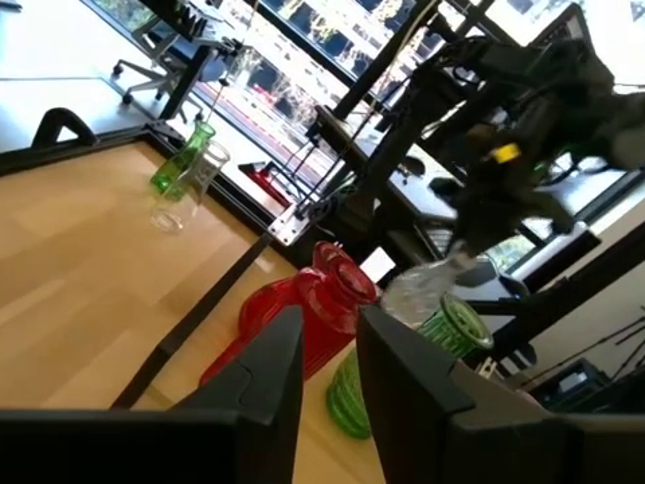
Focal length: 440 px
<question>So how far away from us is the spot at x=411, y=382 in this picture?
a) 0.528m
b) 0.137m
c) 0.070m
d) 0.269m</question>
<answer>c</answer>
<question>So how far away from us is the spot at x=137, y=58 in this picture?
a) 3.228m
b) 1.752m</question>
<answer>a</answer>
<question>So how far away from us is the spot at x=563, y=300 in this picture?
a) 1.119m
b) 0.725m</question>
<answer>b</answer>
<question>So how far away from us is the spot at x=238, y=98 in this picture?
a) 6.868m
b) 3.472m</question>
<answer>b</answer>
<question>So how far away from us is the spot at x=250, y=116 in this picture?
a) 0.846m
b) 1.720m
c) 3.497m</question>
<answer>c</answer>
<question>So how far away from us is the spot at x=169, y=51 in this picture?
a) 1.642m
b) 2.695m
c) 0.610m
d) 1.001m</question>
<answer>b</answer>
